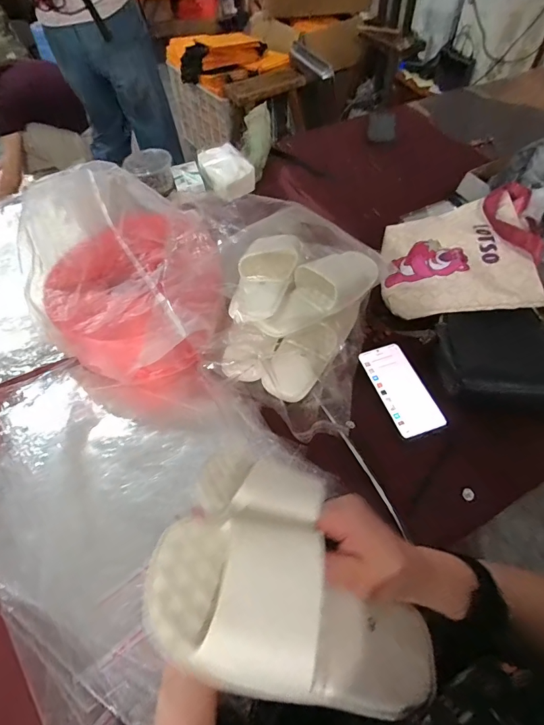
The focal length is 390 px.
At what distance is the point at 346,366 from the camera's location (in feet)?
2.031

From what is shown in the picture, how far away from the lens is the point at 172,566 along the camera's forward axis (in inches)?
11.46

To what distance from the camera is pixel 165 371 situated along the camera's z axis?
0.643 metres

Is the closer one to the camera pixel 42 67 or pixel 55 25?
pixel 55 25

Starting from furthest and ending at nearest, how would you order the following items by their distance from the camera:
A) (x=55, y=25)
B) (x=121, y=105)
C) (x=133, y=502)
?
(x=121, y=105) > (x=55, y=25) > (x=133, y=502)

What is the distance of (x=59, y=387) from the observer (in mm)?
637

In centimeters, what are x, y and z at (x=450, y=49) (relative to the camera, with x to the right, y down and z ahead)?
(95.7, -168.1, 210.7)

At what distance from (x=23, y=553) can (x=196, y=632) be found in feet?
1.136

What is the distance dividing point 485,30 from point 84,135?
205.3cm

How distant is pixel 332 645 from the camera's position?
303 millimetres

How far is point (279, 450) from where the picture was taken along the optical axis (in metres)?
0.561

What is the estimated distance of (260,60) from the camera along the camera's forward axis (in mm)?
2359

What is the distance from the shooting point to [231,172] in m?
0.942

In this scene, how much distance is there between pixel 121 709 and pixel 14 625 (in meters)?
0.162

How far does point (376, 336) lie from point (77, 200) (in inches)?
21.29

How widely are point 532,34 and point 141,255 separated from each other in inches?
95.27

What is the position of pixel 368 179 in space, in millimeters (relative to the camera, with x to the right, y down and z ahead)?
(288, -552, 1179)

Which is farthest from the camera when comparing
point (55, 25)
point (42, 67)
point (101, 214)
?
point (42, 67)

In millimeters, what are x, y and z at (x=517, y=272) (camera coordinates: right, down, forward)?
(395, -146, 638)

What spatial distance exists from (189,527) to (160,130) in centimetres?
186.1

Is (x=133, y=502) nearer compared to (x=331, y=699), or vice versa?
(x=331, y=699)

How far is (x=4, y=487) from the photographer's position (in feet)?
1.777

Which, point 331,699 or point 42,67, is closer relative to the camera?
point 331,699
